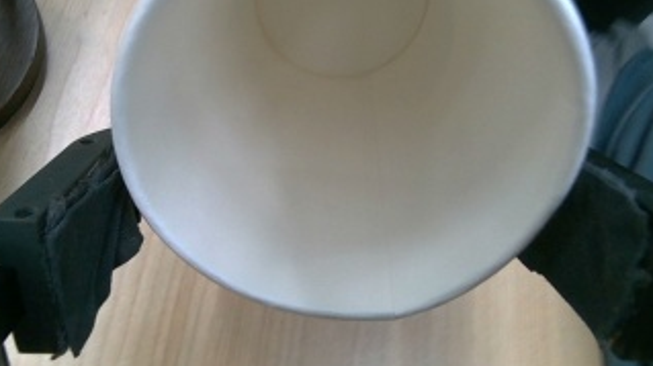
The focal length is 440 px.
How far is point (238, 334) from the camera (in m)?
0.162
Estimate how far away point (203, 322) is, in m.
0.161
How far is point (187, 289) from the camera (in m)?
0.164
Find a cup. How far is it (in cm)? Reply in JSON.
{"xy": [355, 76], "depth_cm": 12.0}
